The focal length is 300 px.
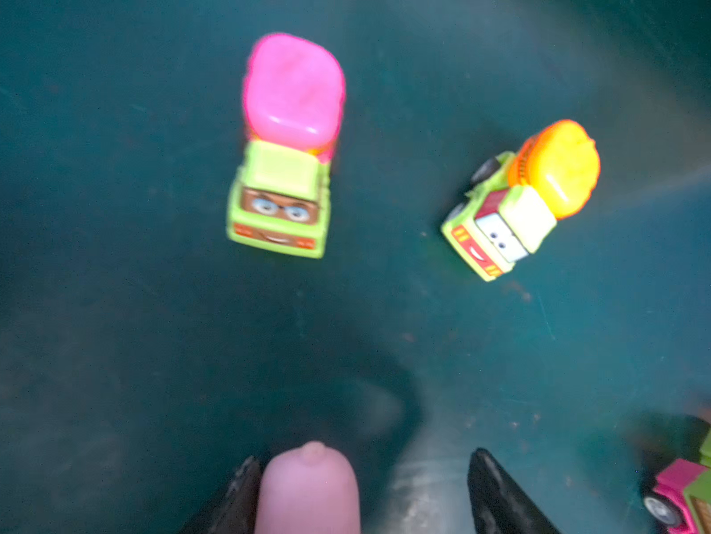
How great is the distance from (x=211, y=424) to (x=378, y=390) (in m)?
0.056

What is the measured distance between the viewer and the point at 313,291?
107 mm

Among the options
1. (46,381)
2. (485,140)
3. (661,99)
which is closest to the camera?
(46,381)

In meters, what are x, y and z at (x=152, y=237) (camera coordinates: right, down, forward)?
(-0.064, -0.008, 0.097)

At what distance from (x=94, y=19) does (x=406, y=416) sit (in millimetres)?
161

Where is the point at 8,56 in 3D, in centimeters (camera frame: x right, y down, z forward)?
(-10.1, -5.7, 9.7)

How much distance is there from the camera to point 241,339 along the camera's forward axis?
0.323ft

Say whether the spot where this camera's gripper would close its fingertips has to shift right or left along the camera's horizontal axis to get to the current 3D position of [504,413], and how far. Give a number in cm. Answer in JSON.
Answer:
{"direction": "right", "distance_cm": 6.1}

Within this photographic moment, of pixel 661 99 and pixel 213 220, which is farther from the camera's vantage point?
pixel 661 99

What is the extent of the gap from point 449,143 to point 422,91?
2.3cm

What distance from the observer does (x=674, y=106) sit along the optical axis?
178 mm

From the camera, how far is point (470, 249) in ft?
0.370

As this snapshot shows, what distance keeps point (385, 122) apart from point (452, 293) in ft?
0.231

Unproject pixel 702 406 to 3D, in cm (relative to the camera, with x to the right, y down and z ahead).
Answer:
(18.9, 7.0, 14.9)

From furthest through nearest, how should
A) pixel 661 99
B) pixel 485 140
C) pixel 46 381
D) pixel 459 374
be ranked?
pixel 661 99
pixel 485 140
pixel 459 374
pixel 46 381

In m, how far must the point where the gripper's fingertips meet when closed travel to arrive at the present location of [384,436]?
0.018

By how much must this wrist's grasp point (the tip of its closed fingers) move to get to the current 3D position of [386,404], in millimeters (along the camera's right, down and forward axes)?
(10, -11, 18)

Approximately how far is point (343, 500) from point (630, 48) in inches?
10.01

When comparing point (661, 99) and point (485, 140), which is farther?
point (661, 99)

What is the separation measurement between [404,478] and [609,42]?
0.761ft

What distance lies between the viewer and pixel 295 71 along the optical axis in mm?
84

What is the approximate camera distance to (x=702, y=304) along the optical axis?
0.161m

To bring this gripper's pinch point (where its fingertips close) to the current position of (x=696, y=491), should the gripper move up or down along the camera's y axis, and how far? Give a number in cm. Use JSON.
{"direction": "down", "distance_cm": 2.9}

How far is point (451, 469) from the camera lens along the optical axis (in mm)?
109

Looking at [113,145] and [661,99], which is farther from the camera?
[661,99]

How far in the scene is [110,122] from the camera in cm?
10.0

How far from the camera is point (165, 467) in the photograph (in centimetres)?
8.7
